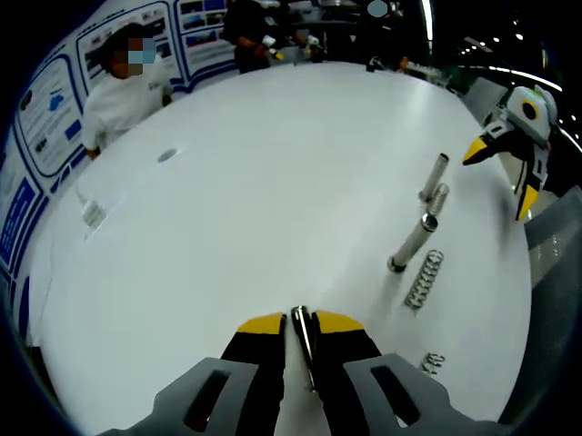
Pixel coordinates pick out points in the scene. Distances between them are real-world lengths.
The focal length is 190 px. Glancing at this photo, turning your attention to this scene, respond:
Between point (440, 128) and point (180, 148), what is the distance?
543mm

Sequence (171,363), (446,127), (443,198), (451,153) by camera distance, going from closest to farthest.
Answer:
(171,363) → (443,198) → (451,153) → (446,127)

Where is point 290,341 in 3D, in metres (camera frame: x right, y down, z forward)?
(-0.003, 0.080, 0.113)

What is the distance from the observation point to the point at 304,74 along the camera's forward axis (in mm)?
638

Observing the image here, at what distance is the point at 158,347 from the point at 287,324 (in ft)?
0.364

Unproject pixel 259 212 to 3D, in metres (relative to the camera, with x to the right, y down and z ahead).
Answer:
(-0.033, -0.010, 0.179)

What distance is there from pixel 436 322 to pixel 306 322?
0.338 feet

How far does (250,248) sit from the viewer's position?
0.513 feet

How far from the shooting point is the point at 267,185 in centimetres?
20.1

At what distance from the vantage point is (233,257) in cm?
15.2

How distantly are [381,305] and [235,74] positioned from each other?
100.94 inches

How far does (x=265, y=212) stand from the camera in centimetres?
17.9

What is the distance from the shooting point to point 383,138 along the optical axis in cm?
25.9

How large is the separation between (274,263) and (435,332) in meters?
0.141

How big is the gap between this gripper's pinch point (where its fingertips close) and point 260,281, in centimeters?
4.0

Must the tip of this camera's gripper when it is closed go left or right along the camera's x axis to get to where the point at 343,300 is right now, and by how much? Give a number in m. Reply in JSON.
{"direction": "right", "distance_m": 0.031}

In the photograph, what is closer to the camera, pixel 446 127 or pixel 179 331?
pixel 179 331

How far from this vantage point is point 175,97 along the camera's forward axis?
4.505 ft

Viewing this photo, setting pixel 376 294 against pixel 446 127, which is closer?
pixel 376 294

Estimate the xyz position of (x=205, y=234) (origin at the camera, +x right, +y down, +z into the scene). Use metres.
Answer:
(-0.083, 0.011, 0.167)

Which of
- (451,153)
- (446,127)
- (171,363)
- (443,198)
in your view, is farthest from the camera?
(446,127)

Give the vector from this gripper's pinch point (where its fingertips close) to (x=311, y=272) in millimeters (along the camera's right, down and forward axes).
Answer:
(9, -22, 26)

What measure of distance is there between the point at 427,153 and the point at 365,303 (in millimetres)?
258

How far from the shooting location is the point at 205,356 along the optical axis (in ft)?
0.337

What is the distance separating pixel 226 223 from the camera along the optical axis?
174 millimetres

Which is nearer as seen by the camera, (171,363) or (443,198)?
(171,363)

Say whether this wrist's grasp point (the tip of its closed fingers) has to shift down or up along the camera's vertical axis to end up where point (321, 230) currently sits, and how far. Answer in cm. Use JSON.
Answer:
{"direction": "up", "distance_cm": 5.2}
